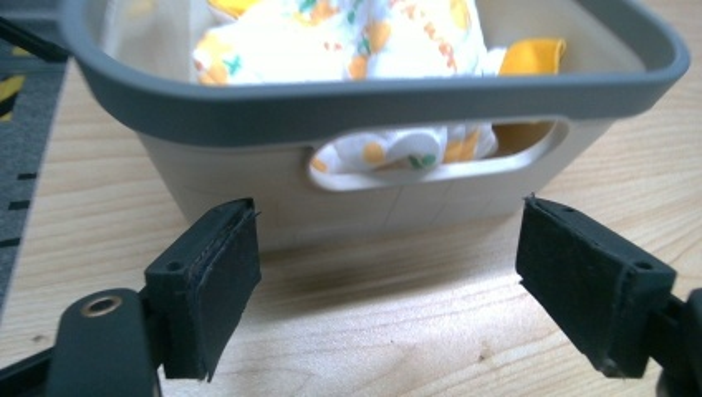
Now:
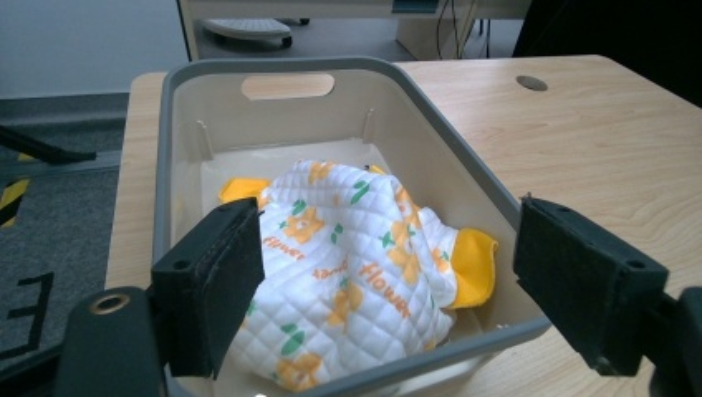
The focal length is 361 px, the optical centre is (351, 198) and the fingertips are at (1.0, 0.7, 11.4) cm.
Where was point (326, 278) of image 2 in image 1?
[340, 50]
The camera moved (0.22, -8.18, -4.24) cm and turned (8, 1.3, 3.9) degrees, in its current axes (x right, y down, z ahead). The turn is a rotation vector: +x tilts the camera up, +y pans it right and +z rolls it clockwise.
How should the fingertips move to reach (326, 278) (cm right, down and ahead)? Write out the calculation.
Same point in image 1: (340, 50)
Lens distortion: small
With the camera's turn undone = (340, 50) rotated by (-8, -1.3, -3.9) degrees = (325, 107)
Disparity in y = 107 - 278 = -171 px
Pixels from centre = 107 - 198 = -91 px
Depth = (focal length * move down - pixels from centre * move ahead) / disparity = (361 * (-8.18) - (-91) * (-4.24)) / (-171) = (-2952.98 - 385.84) / (-171) = -3338.82 / (-171) = 19.5 cm
Right of the camera = (x - centre x) * depth / focal length = (326 - 351) * 19.5 / 361 = -1.4 cm
Down from the camera = (y - centre y) * depth / focal length = (278 - 198) * 19.5 / 361 = 4.3 cm
From the fingertips = (right, down, depth) - fingertips = (-1.4, 4.3, 19.5) - (1.0, 0.7, 11.4) = (-2.4, 3.6, 8.1) cm
Would closing now pinch that exact spot? no
